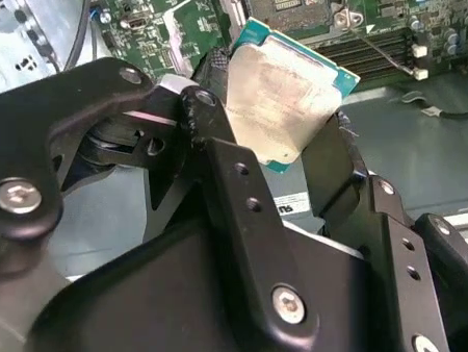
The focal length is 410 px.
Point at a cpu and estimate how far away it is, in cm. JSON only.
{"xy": [280, 102], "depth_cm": 14.6}
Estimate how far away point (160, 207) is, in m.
0.10
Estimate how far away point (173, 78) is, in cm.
12.6
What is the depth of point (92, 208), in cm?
31.6
